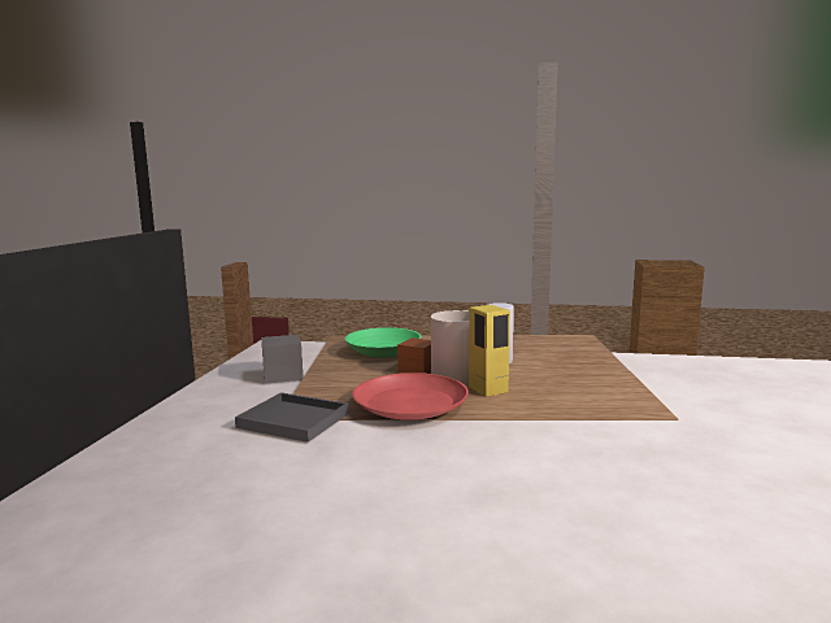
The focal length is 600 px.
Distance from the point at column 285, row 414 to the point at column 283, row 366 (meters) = 0.13
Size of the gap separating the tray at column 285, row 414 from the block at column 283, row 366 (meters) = 0.08
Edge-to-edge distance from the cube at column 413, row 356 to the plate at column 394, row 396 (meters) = 0.04
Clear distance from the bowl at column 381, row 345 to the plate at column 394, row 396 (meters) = 0.10
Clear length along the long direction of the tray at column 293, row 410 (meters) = 0.09
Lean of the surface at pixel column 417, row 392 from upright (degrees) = 89
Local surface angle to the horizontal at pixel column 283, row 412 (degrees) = 0
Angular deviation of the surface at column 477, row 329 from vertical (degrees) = 0
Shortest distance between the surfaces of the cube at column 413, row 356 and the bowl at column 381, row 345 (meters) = 0.02
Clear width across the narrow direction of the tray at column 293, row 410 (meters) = 0.08
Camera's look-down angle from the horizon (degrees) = 13
